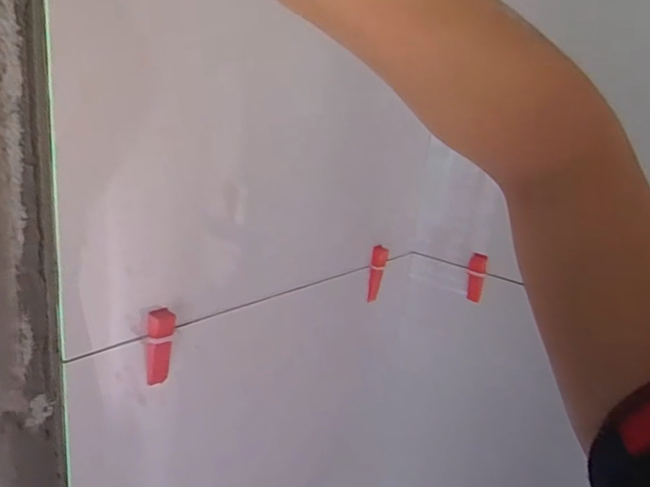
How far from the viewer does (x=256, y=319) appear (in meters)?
0.887

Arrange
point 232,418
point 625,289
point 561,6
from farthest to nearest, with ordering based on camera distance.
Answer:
point 232,418, point 561,6, point 625,289

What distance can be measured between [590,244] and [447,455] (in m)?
0.622

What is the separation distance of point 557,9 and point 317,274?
49.1cm

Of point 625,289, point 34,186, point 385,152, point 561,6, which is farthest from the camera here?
point 385,152

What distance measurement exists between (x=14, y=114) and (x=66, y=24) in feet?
1.078

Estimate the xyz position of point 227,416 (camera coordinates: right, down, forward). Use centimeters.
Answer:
(-17.0, 30.2, 90.2)

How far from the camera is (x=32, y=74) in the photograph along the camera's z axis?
34.7 centimetres

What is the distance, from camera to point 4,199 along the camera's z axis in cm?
35.2

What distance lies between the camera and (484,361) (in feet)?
2.452

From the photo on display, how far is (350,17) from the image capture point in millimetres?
292

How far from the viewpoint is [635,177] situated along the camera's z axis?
11.97 inches

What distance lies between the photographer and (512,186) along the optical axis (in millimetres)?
324

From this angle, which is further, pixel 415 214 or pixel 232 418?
pixel 232 418

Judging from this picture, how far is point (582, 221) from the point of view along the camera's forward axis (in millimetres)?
306

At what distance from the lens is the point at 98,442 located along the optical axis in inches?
33.52

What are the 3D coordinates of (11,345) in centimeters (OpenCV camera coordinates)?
(-23.0, 7.5, 37.8)

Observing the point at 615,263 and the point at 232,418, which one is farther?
the point at 232,418

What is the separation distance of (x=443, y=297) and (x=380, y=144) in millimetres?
238

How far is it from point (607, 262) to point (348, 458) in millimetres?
694

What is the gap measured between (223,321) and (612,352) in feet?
2.268

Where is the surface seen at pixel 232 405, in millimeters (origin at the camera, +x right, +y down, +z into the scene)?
(-161, 282, 898)

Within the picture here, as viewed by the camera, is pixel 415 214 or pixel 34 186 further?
pixel 415 214
